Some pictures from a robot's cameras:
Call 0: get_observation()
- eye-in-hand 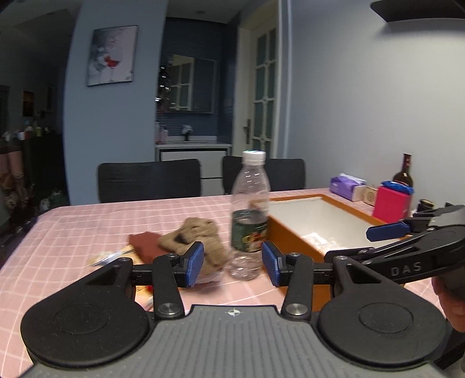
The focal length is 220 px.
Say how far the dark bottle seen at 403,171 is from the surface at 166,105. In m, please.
2.346
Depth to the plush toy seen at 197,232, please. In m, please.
0.358
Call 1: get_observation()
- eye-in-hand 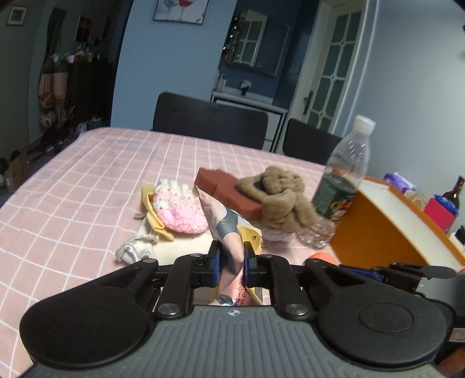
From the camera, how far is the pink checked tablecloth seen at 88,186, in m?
0.333
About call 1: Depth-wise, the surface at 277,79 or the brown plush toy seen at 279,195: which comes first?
brown plush toy seen at 279,195
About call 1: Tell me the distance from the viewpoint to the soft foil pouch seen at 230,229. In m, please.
0.142
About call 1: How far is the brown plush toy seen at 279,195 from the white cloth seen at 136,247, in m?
0.198
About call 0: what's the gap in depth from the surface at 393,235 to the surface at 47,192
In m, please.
2.102
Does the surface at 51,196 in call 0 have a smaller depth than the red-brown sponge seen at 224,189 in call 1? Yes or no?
no
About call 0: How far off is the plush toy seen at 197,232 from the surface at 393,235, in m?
0.292
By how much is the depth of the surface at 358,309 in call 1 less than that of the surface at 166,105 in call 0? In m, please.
2.208
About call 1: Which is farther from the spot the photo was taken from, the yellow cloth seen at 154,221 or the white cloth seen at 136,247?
yellow cloth
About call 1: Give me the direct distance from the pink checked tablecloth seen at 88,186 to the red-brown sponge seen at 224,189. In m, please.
0.253
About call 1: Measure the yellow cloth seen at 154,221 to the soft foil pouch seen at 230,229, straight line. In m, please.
0.167
